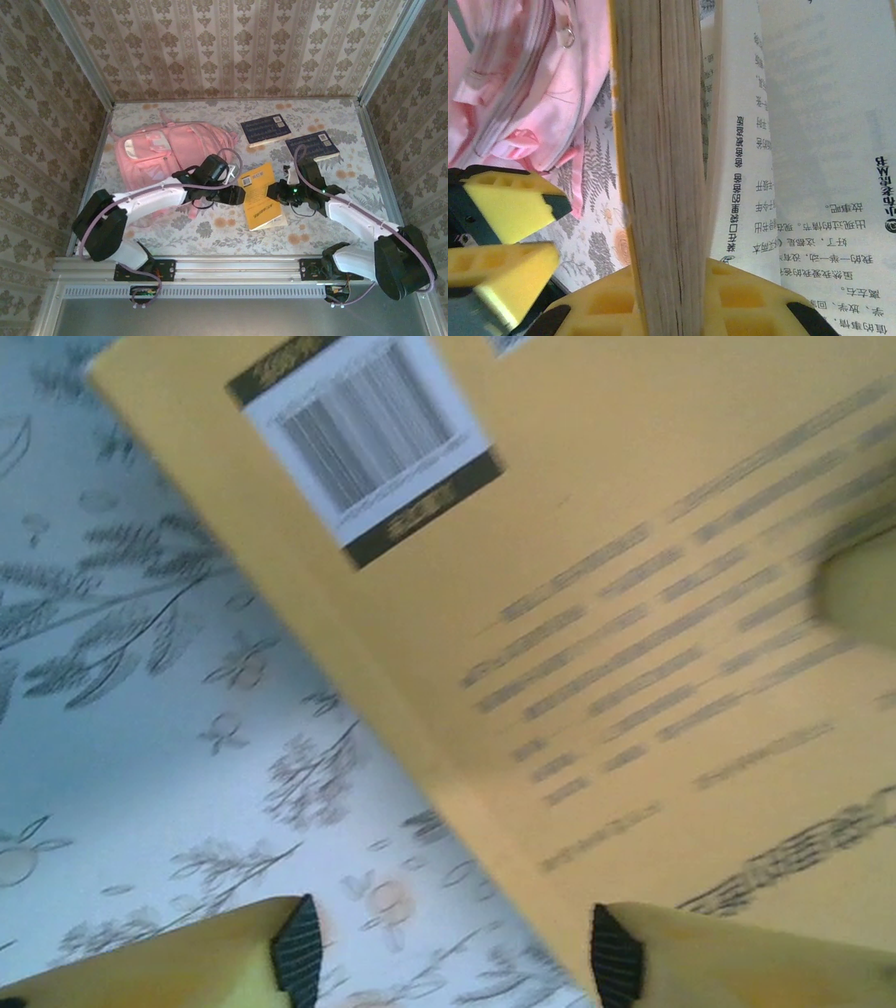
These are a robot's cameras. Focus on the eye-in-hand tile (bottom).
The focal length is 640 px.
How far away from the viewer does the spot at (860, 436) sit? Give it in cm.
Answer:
~11.5 cm
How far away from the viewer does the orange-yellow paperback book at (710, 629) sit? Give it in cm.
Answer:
~12.6 cm
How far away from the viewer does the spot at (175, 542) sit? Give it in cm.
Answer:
~15.3 cm
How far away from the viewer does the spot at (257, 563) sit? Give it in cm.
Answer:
~11.5 cm
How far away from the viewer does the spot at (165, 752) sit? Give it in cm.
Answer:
~15.1 cm
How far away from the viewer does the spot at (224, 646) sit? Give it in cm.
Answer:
~15.8 cm
